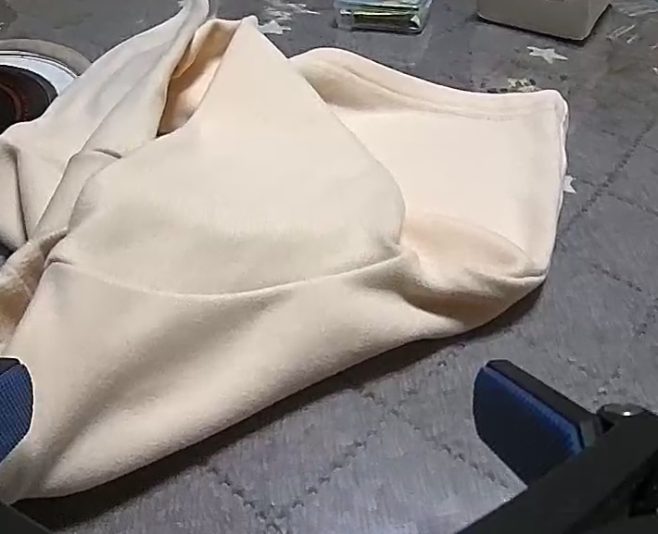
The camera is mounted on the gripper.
Q: camera to point column 299, row 329 distance pls
A: 8.4 inches.
Q: camera to point column 79, row 49 distance pls
A: 18.0 inches.
Q: camera to point column 636, row 444 distance pls
A: 3.3 inches.
Q: camera to point column 512, row 313 distance pls
A: 9.8 inches.
